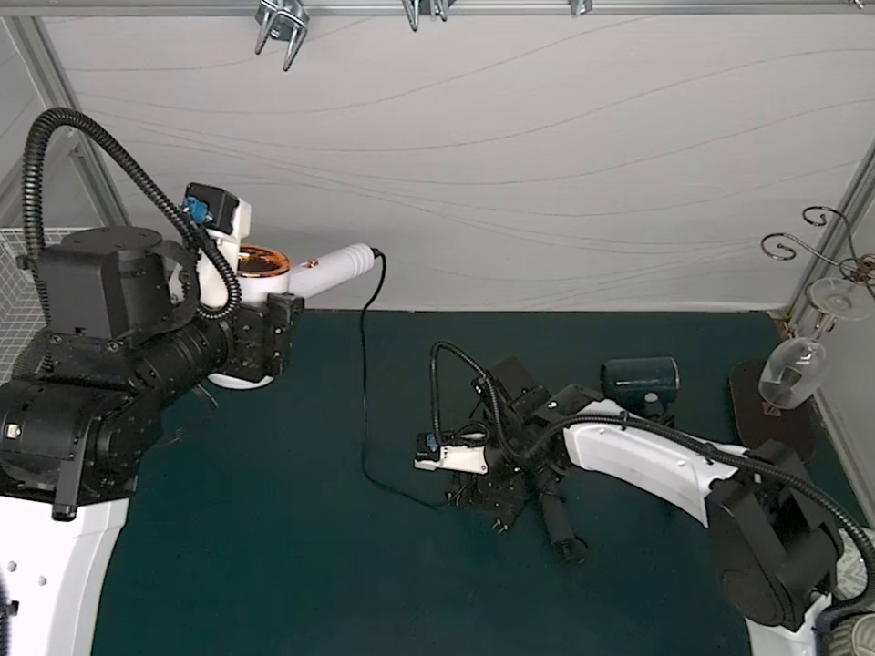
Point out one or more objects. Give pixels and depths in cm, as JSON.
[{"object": "grey dryer black cord", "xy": [503, 527], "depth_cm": 95.5}, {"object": "green hair dryer", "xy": [662, 374], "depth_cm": 106.5}, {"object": "grey hair dryer", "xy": [548, 472], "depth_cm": 97.7}, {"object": "black ornate jewelry stand", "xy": [858, 288], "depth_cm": 85.2}]
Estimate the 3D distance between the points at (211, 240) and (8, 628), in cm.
27.1
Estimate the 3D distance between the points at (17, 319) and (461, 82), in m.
0.648
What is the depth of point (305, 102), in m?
0.942
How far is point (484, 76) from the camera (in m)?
0.932
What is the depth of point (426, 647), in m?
0.879
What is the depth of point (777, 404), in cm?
90.8
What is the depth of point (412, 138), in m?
0.991
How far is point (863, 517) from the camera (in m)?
0.985
